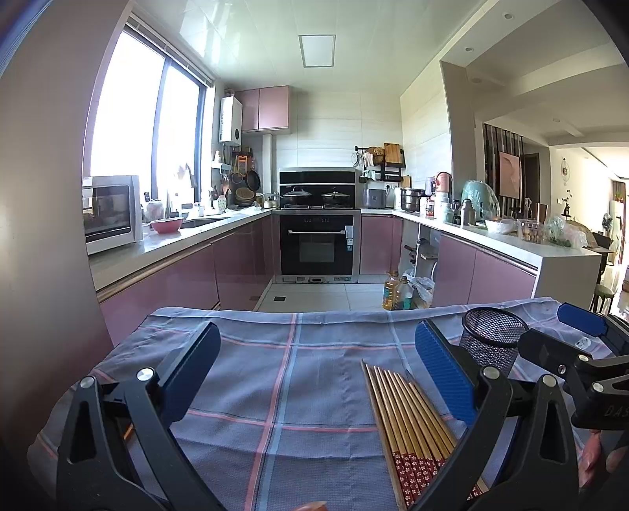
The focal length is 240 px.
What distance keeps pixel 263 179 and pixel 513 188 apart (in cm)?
370.7

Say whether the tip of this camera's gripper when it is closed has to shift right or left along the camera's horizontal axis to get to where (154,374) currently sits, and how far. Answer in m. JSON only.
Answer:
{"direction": "left", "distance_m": 0.054}

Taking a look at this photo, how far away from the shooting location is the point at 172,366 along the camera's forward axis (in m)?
0.068

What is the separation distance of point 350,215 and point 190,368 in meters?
2.348

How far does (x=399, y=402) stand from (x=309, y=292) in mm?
2131

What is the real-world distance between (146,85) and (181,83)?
555mm

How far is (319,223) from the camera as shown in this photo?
2.383 metres

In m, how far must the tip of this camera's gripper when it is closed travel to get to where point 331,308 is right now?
1.920

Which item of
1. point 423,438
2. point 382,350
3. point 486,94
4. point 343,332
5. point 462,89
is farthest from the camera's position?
point 486,94

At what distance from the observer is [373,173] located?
2699mm

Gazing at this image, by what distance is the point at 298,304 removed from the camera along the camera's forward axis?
2070mm

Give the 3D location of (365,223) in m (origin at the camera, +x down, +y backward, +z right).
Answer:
(-0.306, -2.362, 0.479)

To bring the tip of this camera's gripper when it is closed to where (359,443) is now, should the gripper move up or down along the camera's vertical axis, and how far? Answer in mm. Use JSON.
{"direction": "down", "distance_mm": 147}

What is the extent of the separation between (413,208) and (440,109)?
0.959 m

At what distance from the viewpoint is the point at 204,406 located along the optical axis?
0.690 feet

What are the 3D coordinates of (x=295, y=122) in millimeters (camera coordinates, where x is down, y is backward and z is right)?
(-1613, -2648, -265)

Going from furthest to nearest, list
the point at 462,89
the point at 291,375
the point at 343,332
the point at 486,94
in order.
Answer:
1. the point at 486,94
2. the point at 462,89
3. the point at 343,332
4. the point at 291,375

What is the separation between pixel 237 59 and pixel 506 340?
99.56 inches

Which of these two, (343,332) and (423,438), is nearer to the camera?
(423,438)

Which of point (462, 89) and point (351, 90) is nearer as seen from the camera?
point (462, 89)

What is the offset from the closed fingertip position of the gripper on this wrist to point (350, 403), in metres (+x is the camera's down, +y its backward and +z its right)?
(0.132, -0.102, 0.038)

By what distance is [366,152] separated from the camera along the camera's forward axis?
265.9cm

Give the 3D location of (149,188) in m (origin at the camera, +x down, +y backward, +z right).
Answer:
(-0.456, -1.348, -1.167)

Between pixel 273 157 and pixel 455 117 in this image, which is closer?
pixel 455 117

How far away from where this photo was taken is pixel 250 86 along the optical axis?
2.224m

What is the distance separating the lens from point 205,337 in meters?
0.090

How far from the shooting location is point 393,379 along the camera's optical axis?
0.872 feet
